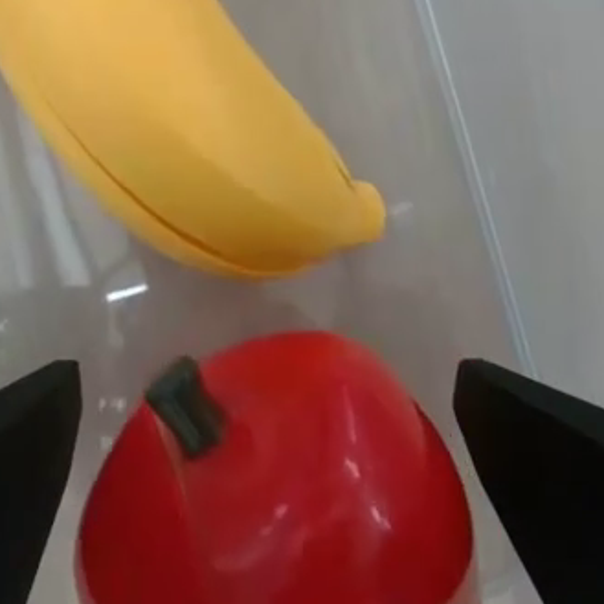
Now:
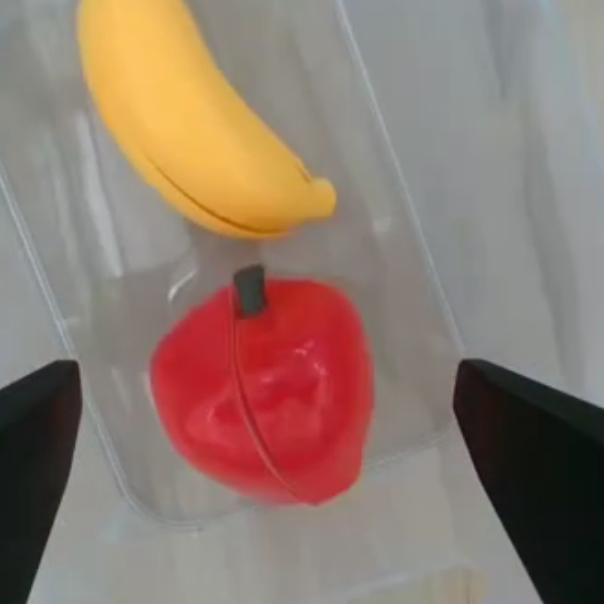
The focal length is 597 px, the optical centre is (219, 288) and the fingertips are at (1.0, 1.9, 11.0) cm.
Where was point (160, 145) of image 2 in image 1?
[94, 117]
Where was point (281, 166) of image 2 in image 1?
[309, 162]
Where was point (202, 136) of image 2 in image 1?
[183, 96]
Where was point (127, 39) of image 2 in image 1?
out of view
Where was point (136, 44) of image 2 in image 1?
out of view
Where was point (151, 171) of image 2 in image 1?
[77, 156]
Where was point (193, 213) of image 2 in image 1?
[149, 227]
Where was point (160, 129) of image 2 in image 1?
[98, 84]
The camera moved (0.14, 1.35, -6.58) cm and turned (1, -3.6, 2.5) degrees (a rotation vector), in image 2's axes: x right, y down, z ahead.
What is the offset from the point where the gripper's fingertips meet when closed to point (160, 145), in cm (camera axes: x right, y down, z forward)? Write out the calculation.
Match in image 1: (94, 117)
Lens distortion: small
Without the rotation = (94, 117) rotated by (-1, 3.6, -2.5) degrees = (126, 135)
Disparity in x = 126 − 160 = -34 px
Pixels from centre = 126 − 219 = -93 px
Depth = (focal length × move right − pixels from centre × move ahead) / disparity = (597 × 0.14 − (-93) × (-6.58)) / (-34) = (83.58 − 611.94) / (-34) = -528.36 / (-34) = 15.5 cm
Right of the camera = (x − centre x) × depth / focal length = (160 − 219) × 15.5 / 597 = -1.5 cm
Down from the camera = (y − centre y) × depth / focal length = (145 − 288) × 15.5 / 597 = -3.7 cm
Offset = (right, down, depth) − fingertips = (-1.5, -3.7, 15.5) − (1.0, 1.9, 11.0) = (-2.5, -5.6, 4.5) cm
Would the fingertips close on that exact spot? no
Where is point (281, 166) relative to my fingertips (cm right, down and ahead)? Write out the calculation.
Match in image 1: (309, 162)
Lens distortion: small
Without the rotation = (309, 162) rotated by (-1, 3.6, -2.5) degrees = (342, 167)
Disparity in x = 342 − 281 = 61 px
Pixels from centre = 342 − 219 = 123 px
Depth = (focal length × move right − pixels from centre × move ahead) / disparity = (597 × 0.14 − 123 × (-6.58)) / 61 = (83.58 − (-809.34)) / 61 = 892.92 / 61 = 14.6 cm
Right of the camera = (x − centre x) × depth / focal length = (281 − 219) × 14.6 / 597 = 1.5 cm
Down from the camera = (y − centre y) × depth / focal length = (166 − 288) × 14.6 / 597 = -3.0 cm
Offset = (right, down, depth) − fingertips = (1.5, -3.0, 14.6) − (1.0, 1.9, 11.0) = (0.5, -4.9, 3.6) cm
Would the fingertips close on that exact spot? no
